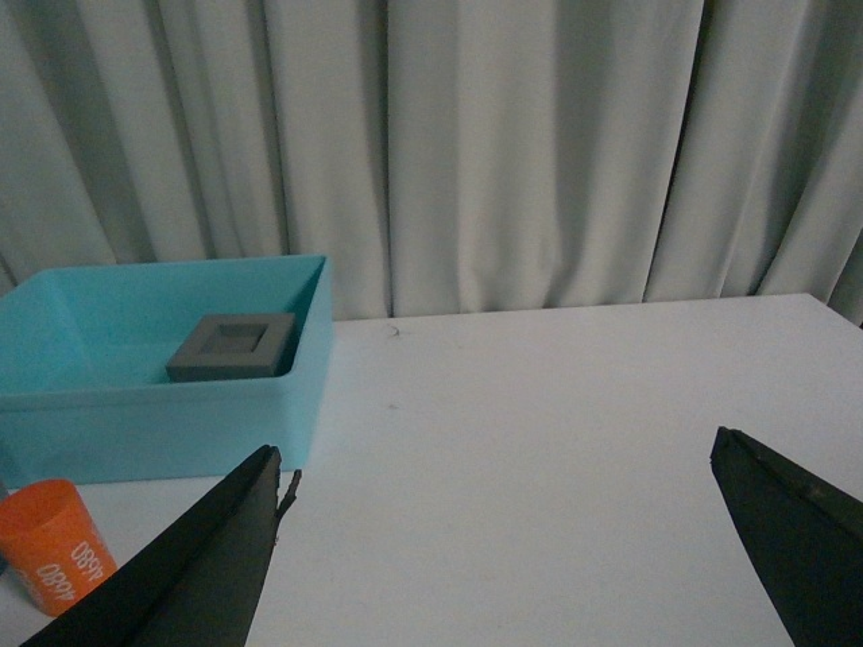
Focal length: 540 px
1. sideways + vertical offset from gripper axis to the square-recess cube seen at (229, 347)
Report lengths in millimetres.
The gripper should go 190 mm left and 184 mm down.
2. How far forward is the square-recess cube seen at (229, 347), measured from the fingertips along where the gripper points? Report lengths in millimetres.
About 332 mm.
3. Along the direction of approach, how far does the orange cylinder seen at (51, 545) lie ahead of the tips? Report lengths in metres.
I'd say 0.136 m.
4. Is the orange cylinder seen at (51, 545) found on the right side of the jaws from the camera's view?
no
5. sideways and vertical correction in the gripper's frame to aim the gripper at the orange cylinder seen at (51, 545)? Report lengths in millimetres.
To center the orange cylinder seen at (51, 545) on the tool axis, the gripper moves 238 mm left and 204 mm down.
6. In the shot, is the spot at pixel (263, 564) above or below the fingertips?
In the shot, the spot at pixel (263, 564) is below the fingertips.
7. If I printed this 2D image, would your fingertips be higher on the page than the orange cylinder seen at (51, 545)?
Yes.
